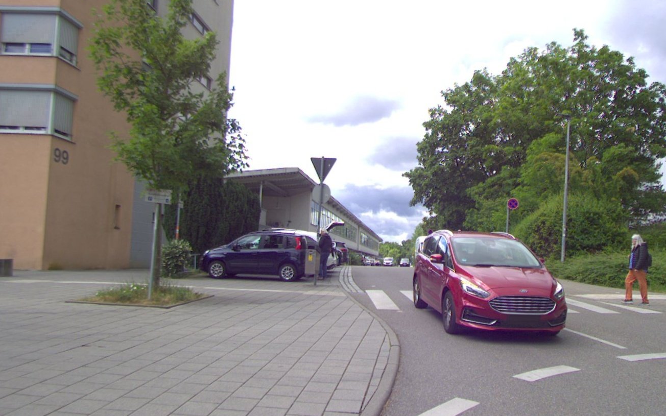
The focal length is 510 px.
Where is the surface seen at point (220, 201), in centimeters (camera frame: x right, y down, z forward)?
(-411, -20, 1924)

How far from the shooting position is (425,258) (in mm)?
10203

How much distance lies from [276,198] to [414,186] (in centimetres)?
1795

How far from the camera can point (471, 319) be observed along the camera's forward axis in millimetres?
7346

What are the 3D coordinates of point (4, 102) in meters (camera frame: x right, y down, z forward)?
(-11.81, -3.61, 19.74)

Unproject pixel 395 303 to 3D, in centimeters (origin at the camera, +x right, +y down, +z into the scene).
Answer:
(138, 202, 1090)

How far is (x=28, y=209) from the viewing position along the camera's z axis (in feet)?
62.4

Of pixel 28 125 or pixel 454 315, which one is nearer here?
pixel 454 315

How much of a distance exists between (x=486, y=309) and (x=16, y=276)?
1395 cm

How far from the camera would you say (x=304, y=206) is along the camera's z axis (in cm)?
5333

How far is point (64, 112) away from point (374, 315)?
16.2 m

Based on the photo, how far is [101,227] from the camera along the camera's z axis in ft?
72.5

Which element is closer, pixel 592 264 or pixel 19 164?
pixel 592 264

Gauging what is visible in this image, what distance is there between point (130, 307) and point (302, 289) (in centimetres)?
478

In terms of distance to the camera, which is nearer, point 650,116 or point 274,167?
point 650,116

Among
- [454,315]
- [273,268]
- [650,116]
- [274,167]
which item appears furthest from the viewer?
[274,167]

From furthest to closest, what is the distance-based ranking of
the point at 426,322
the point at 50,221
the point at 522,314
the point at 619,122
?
the point at 619,122 → the point at 50,221 → the point at 426,322 → the point at 522,314

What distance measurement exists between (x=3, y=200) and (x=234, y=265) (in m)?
9.16

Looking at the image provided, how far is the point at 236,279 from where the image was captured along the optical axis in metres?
15.5

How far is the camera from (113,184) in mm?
22908

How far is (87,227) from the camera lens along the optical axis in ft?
69.3

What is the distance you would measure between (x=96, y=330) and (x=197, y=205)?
1164 centimetres

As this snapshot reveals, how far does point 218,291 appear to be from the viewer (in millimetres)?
12085
